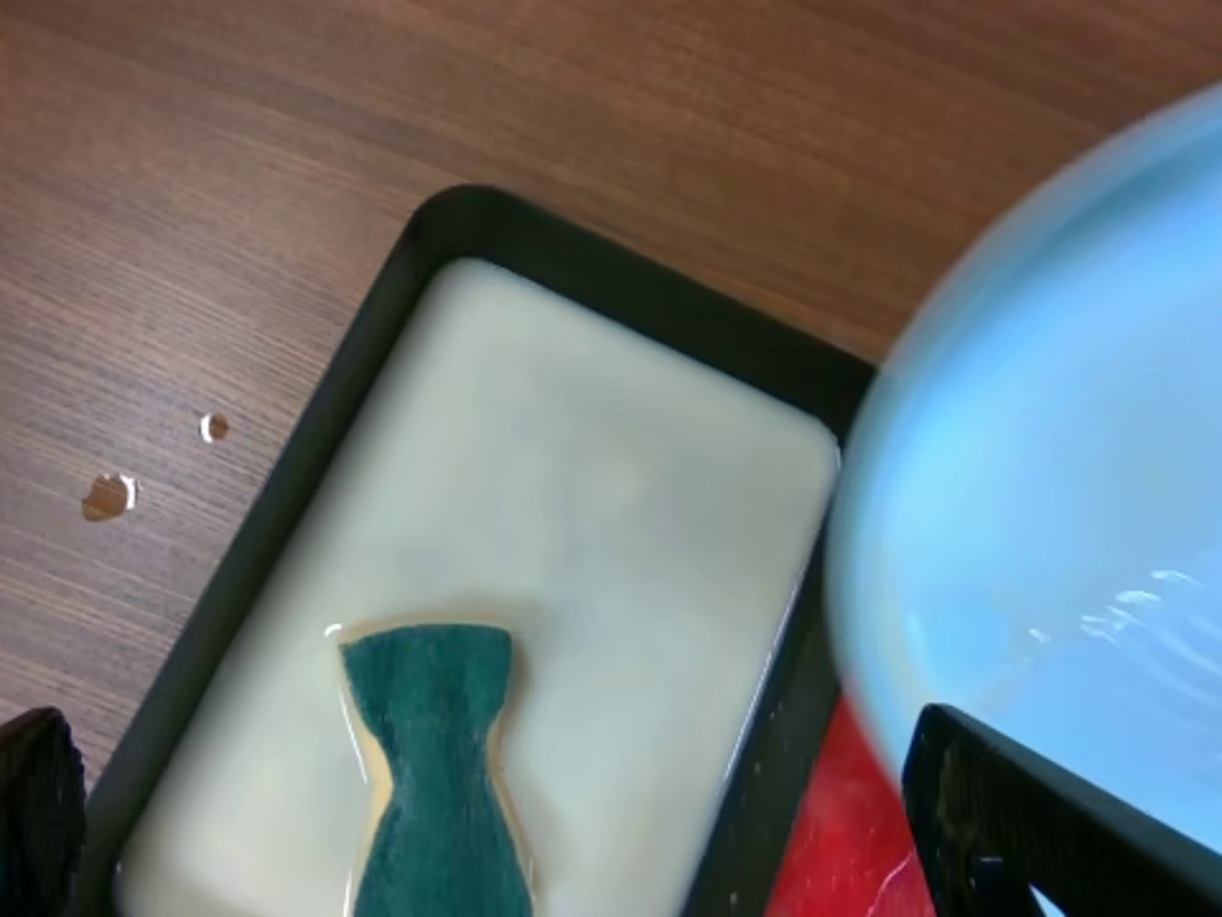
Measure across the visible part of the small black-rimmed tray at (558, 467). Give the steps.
Real size ~ 19.4 cm
Edges: (243, 530), (799, 794)
Size in the image = sqrt((799 - 243)**2 + (794 - 530)**2) = 615 px
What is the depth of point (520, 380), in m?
0.31
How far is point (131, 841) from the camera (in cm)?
26.0
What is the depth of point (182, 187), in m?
0.32
